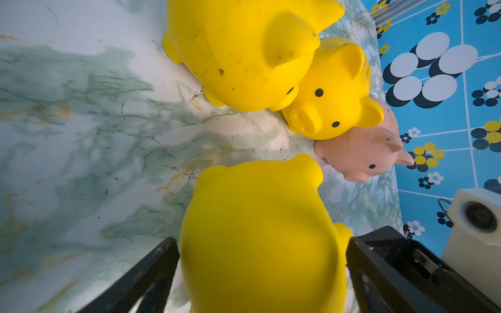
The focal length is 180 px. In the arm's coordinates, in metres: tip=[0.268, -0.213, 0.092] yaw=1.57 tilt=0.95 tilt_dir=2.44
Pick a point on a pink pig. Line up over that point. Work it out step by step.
Pink pig: pixel (362, 152)
Where the gripper would land: (258, 246)
Gap right in the image ≈ 0.177 m
Gap up in the image ≈ 0.069 m
Image right, in the arm's axes = (cos(yaw), sin(yaw)) = (cos(1.57), sin(1.57)) = (0.001, 1.000)
Image up, in the arm's axes = (-sin(yaw), cos(yaw)) = (-1.000, 0.001)
Move = gap right × image right + gap up × image up = 0.177 × (0.001, 1.000) + 0.069 × (-1.000, 0.001) = (-0.069, 0.177) m
Goal = tip + move = (0.268, -0.213) + (-0.069, 0.177) = (0.199, -0.036) m
Distance to move = √((-0.069)² + 0.177²) = 0.190 m
Lined up already (within 0.02 m)? 0.190 ≥ 0.02, so no
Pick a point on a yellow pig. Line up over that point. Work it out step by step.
Yellow pig: pixel (246, 44)
Where the gripper would land: (258, 246)
Gap right in the image ≈ -0.014 m
Gap up in the image ≈ 0.107 m
Image right, in the arm's axes = (cos(yaw), sin(yaw)) = (cos(1.57), sin(1.57)) = (0.001, 1.000)
Image up, in the arm's axes = (-sin(yaw), cos(yaw)) = (-1.000, 0.001)
Move = gap right × image right + gap up × image up = -0.014 × (0.001, 1.000) + 0.107 × (-1.000, 0.001) = (-0.107, -0.014) m
Goal = tip + move = (0.268, -0.213) + (-0.107, -0.014) = (0.161, -0.227) m
Distance to move = √((-0.107)² + (-0.014)²) = 0.108 m
Lined up already (within 0.02 m)? 0.108 ≥ 0.02, so no
